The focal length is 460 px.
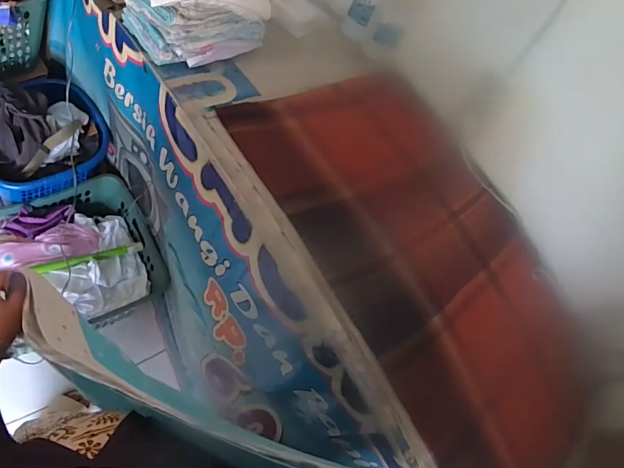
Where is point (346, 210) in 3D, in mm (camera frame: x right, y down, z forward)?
(66, -43, 849)

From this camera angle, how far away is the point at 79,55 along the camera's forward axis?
3.554 feet

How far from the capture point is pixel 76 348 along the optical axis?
0.441m

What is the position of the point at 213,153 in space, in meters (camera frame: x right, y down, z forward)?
(-0.168, -0.139, 0.759)

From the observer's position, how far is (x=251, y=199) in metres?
0.743

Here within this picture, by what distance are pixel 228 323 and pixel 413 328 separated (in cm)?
39.4

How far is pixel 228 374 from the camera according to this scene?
996 mm

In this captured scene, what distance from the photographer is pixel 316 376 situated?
2.503ft

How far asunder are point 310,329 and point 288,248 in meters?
0.133

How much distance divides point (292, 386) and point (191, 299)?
13.66 inches

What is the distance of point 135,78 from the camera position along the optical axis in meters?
0.885

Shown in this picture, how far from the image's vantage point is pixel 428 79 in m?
1.100

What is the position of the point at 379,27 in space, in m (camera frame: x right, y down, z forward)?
(0.213, -0.522, 1.111)

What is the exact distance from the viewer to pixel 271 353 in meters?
0.844

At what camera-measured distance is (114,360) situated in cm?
53.1
